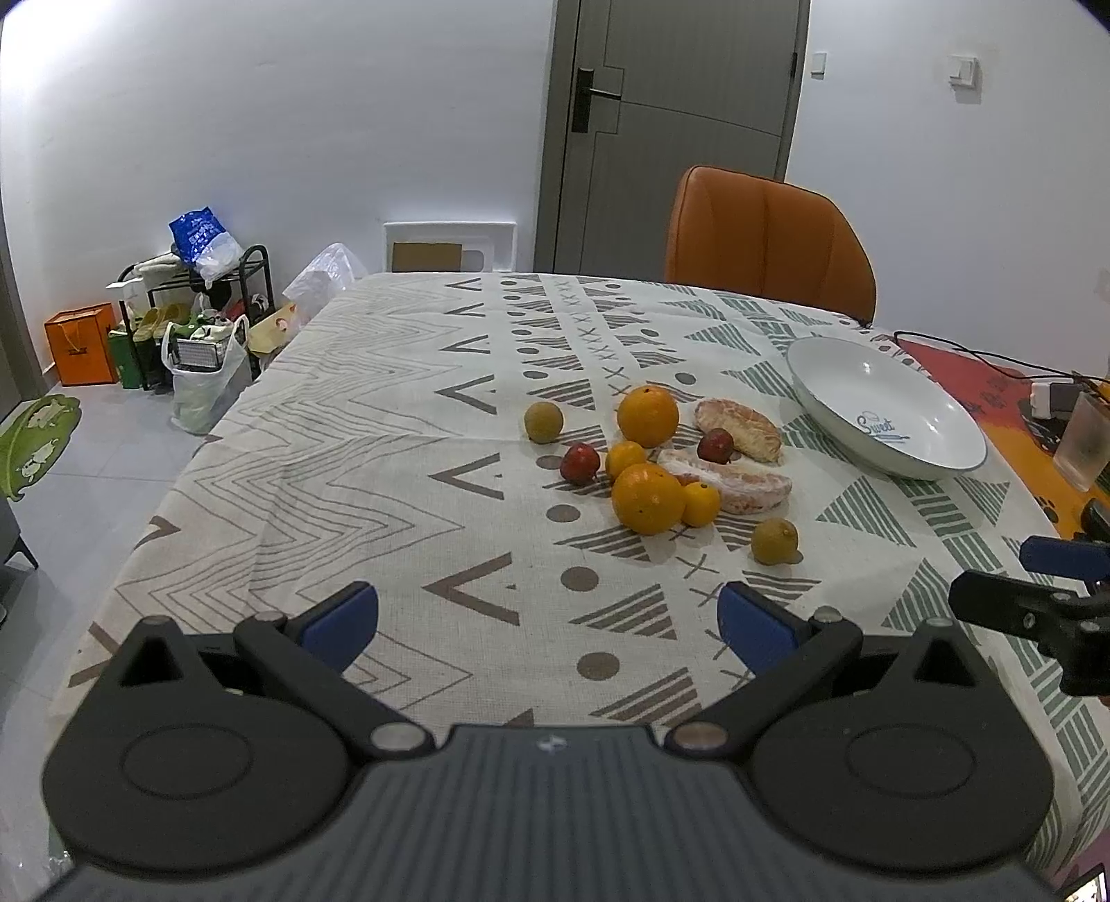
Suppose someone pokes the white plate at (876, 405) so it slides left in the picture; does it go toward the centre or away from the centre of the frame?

toward the centre

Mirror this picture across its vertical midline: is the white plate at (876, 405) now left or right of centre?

left

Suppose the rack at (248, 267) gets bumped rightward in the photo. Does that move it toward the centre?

yes

